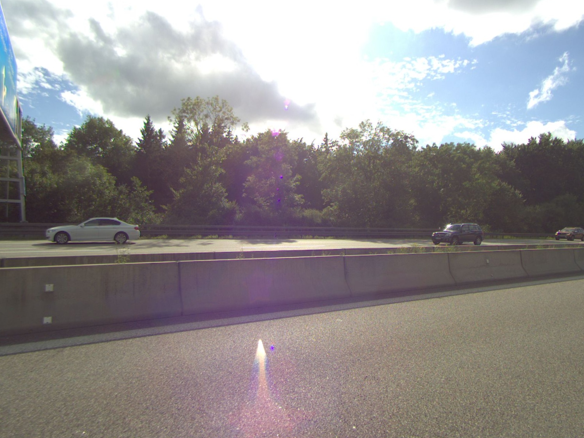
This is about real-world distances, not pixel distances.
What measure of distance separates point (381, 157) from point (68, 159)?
120ft

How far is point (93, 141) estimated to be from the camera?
55352 mm

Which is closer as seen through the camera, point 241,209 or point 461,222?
point 241,209

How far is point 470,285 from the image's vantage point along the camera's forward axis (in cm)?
907

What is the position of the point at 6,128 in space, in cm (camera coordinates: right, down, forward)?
(-1706, -516, 2084)

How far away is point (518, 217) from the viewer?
62976mm

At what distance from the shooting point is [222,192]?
38.6m

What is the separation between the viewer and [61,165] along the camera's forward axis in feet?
106

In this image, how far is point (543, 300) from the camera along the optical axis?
7.46 m

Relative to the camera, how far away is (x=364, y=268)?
26.4 feet

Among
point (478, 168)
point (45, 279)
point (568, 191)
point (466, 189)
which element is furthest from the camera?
point (568, 191)

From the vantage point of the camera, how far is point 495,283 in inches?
374

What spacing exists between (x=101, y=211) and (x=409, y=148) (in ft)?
125

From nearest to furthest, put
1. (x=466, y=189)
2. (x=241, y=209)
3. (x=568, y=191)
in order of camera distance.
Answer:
(x=241, y=209) → (x=466, y=189) → (x=568, y=191)

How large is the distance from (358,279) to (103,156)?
57.2 meters

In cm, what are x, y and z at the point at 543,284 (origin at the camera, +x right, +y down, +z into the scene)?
(635, 159, 944)

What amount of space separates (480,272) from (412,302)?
4.40 meters

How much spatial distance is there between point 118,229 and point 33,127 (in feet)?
107

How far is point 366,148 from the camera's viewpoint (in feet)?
159

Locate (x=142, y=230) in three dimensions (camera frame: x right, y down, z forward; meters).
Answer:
(-8.91, 0.64, 21.14)

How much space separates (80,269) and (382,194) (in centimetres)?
4277

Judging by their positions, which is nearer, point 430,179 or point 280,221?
point 280,221

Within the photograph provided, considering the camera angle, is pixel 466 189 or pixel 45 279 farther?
pixel 466 189
